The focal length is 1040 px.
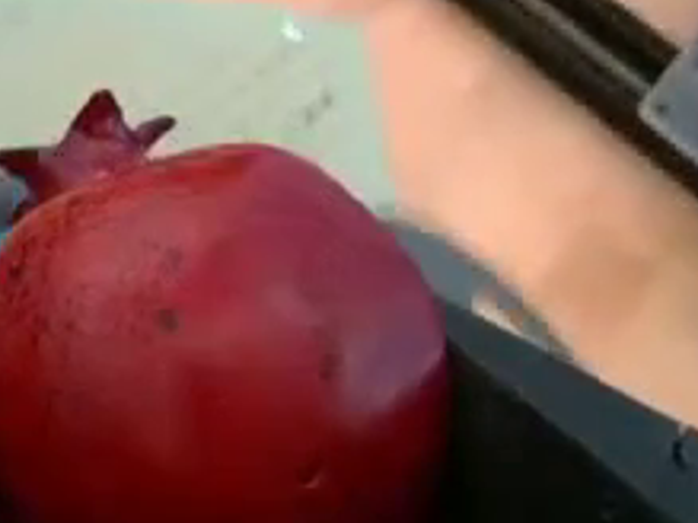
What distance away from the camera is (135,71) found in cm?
34.6

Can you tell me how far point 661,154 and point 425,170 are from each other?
0.480ft

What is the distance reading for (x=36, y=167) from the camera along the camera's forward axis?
110mm

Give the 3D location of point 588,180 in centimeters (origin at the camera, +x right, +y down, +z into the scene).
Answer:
(12.7, -4.7, 61.5)

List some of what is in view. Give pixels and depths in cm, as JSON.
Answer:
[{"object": "dark-red ball", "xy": [205, 381], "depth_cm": 8.4}]

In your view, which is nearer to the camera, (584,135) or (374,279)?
(374,279)

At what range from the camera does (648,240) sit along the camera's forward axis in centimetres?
60.8

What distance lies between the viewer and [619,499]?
0.253 feet

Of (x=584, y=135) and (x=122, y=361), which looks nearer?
(x=122, y=361)

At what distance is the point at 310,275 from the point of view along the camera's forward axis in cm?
9.1

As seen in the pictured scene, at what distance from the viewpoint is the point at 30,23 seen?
33.9 cm

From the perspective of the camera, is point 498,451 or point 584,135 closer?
point 498,451

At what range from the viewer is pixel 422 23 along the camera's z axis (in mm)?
628

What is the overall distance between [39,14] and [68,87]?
0.033 metres

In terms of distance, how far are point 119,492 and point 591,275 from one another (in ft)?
1.697

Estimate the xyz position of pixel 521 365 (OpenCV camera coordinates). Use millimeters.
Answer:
(14, 9, 96)

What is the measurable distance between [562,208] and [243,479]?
1.732 ft

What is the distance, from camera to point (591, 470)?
8.0 cm
